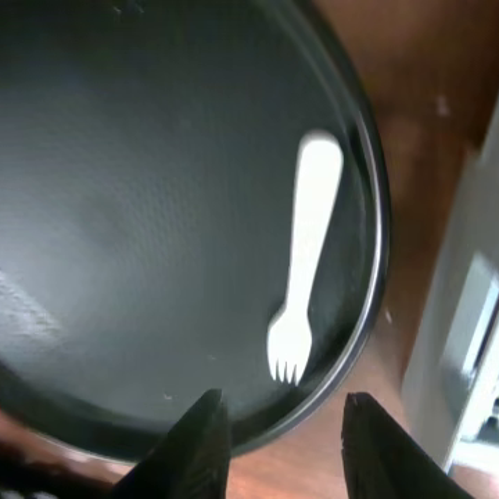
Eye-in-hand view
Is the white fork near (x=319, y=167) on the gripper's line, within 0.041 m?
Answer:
yes
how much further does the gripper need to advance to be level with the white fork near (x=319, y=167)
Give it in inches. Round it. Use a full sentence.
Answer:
The gripper's remaining advance to be level with the white fork near (x=319, y=167) is 7 in.
